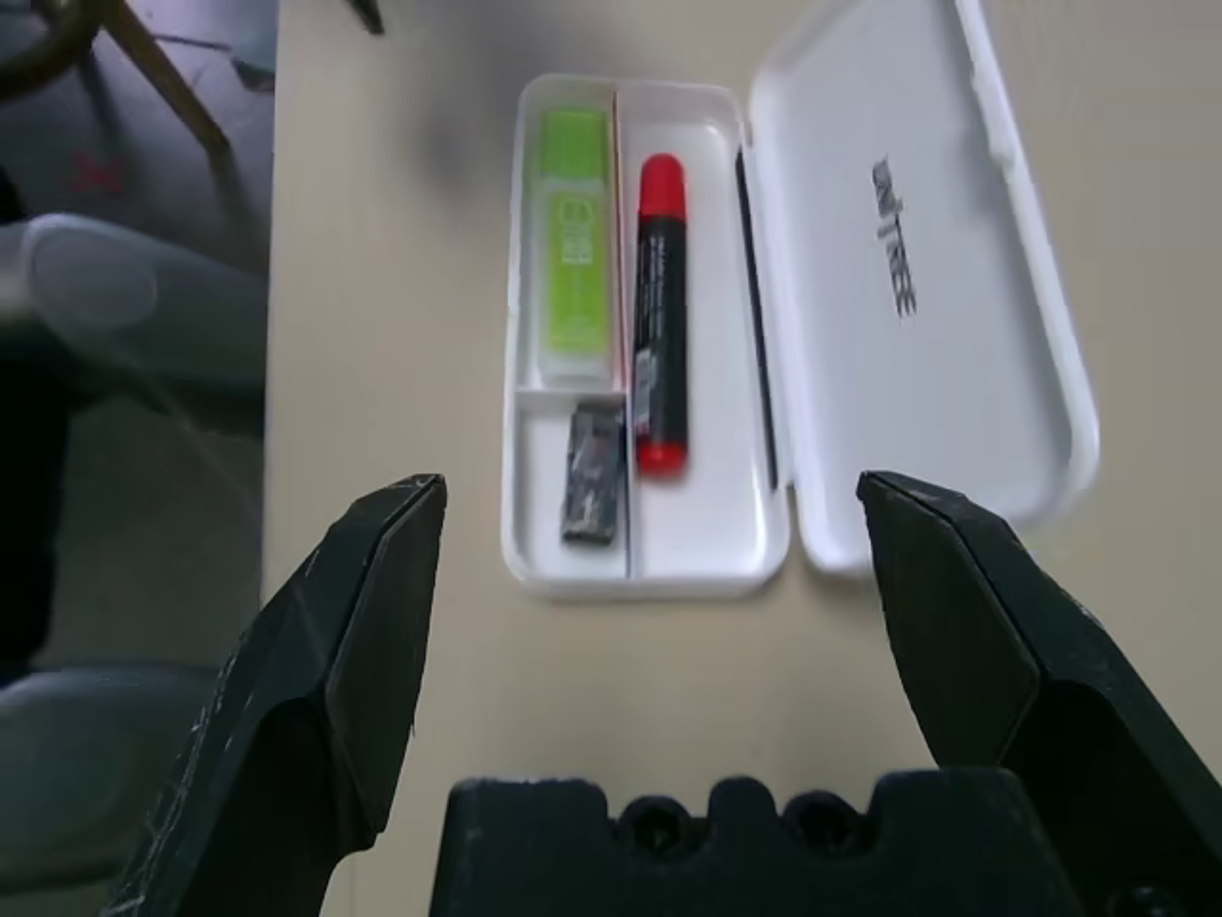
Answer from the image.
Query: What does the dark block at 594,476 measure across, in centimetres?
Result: Around 1.8 cm
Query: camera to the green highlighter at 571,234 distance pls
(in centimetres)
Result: Around 27.0 cm
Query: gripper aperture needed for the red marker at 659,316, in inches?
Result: Around 0.7 in
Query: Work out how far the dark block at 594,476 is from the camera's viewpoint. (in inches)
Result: Around 9.5 in
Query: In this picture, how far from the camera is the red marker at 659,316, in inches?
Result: Around 10.0 in
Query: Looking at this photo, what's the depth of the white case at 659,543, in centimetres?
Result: Around 23.7 cm
